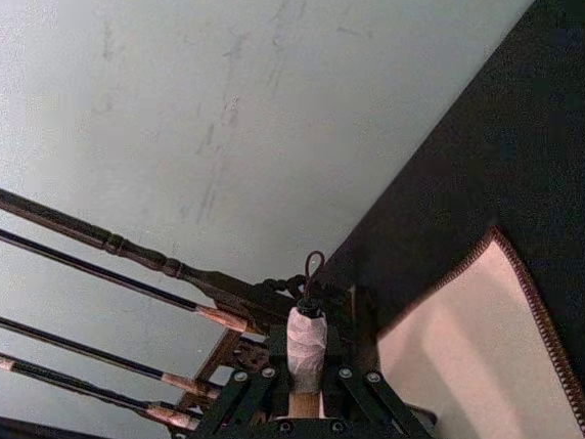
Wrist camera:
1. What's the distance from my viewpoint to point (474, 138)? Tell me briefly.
The camera is separated from point (474, 138) by 28.7 centimetres.
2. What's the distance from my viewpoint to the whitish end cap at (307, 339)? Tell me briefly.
The camera is separated from the whitish end cap at (307, 339) by 13.9 centimetres.
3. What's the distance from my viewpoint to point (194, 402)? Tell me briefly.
The camera is separated from point (194, 402) by 40.6 centimetres.
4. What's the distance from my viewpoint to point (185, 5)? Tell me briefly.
The camera is separated from point (185, 5) by 30.8 centimetres.
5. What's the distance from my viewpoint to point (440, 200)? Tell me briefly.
The camera is separated from point (440, 200) by 30.1 centimetres.
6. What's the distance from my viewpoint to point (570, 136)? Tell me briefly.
The camera is separated from point (570, 136) by 20.8 centimetres.
